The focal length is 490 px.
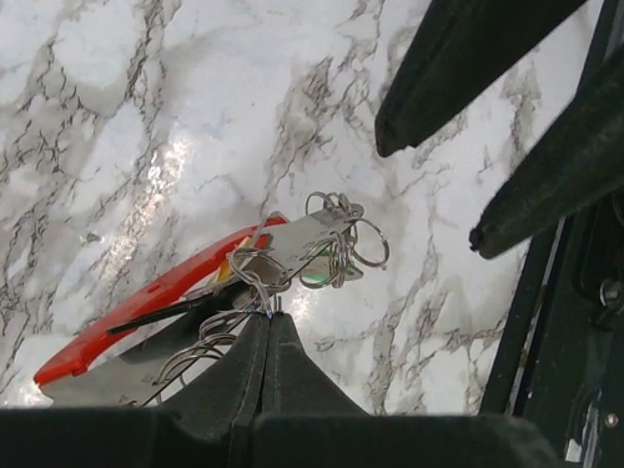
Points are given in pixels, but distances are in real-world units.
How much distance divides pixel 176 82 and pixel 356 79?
0.130 m

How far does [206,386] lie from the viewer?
88 millimetres

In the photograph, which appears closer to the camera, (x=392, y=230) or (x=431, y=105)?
(x=431, y=105)

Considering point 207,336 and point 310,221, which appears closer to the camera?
point 207,336

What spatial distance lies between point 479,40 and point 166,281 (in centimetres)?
16.1

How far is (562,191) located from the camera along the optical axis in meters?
0.077

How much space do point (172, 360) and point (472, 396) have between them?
25.0 cm

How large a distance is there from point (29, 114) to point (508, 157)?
1.129 ft

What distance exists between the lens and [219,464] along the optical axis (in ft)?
0.150

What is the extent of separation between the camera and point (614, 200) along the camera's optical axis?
16.46 inches

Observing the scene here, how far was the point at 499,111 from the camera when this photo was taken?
41.2 centimetres

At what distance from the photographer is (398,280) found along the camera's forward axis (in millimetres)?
336

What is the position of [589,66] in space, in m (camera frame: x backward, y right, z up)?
(-0.472, 0.259, 0.156)

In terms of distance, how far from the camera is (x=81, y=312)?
25.5cm

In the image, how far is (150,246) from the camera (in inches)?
10.94

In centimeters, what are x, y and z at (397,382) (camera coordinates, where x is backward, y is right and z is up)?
(-31.7, 5.6, -9.7)

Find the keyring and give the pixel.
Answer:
(159, 300)

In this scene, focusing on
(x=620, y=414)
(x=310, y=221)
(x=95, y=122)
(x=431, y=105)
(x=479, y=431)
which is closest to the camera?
(x=479, y=431)
